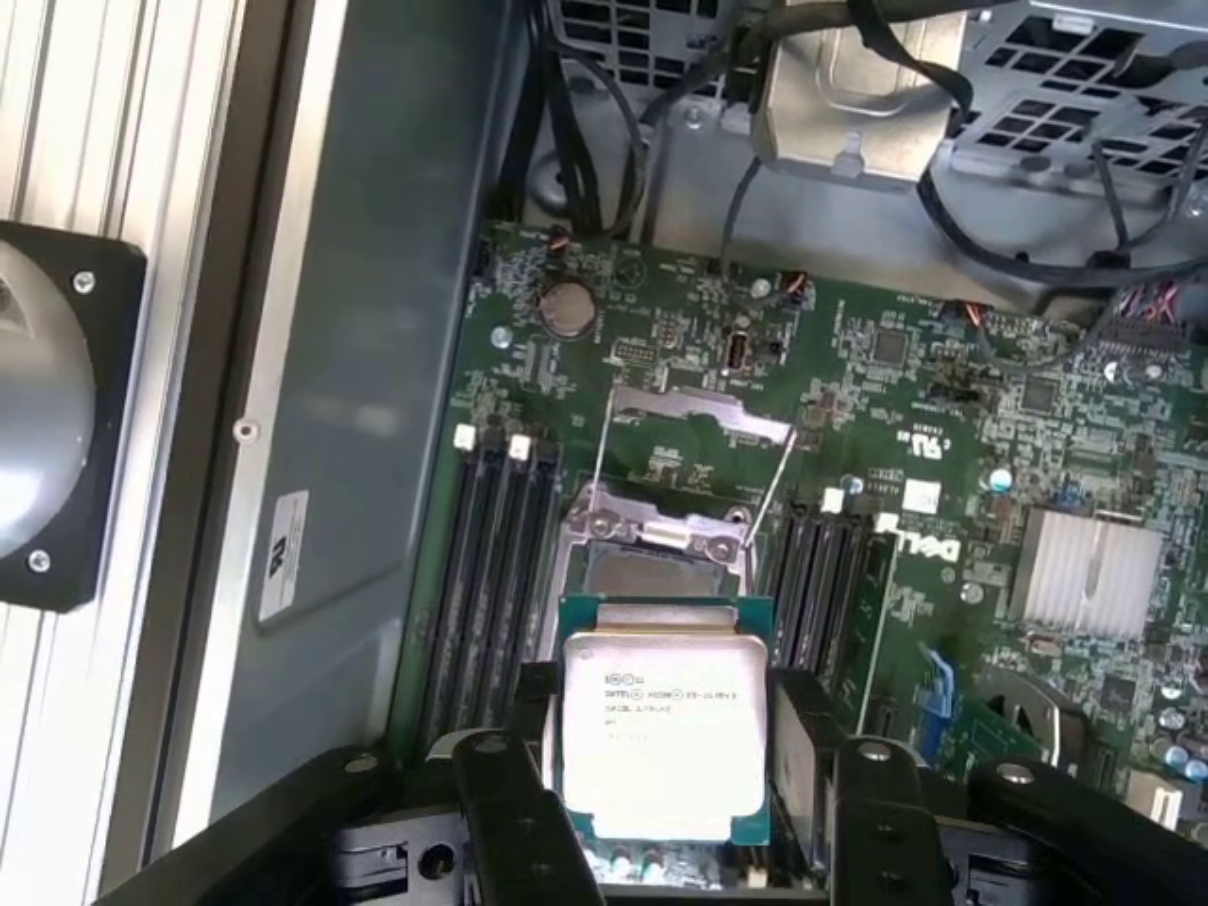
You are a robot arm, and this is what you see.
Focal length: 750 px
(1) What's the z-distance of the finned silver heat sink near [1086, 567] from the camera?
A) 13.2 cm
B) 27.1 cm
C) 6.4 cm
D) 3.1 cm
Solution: B
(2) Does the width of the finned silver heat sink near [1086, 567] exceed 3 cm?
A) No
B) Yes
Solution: B
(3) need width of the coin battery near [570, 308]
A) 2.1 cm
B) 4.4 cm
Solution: A
